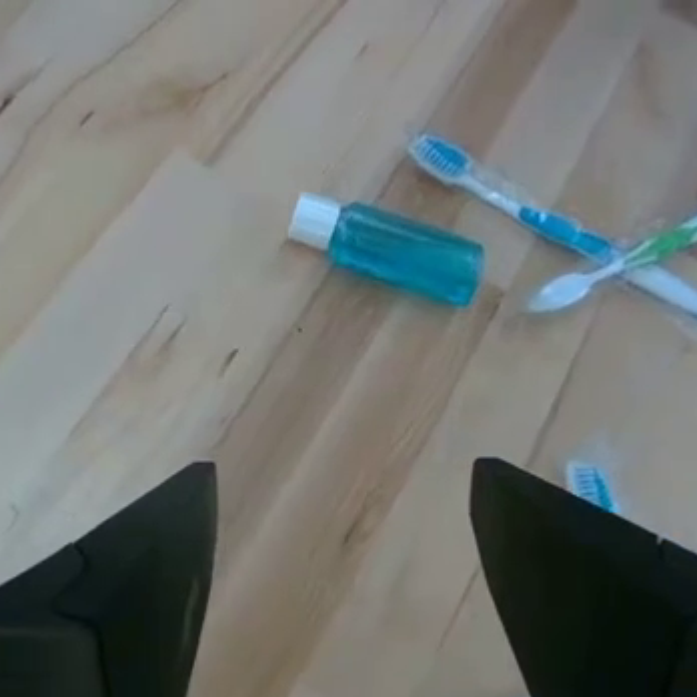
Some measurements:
How far would I have to move to get from the white cap seen at [317, 211] to the blue translucent bottle seen at [379, 243] in a straight line?
Answer: 3.2 cm.
The blue translucent bottle seen at [379, 243]: how wide?
Answer: 3.1 cm.
wondering how long the blue translucent bottle seen at [379, 243] is
Answer: 9.0 cm.
How much distance separates the camera from the white cap seen at [317, 211]?
Answer: 29.7 cm.
How far away from the viewer does the blue translucent bottle seen at [379, 243] sit?
Answer: 29.7 cm.
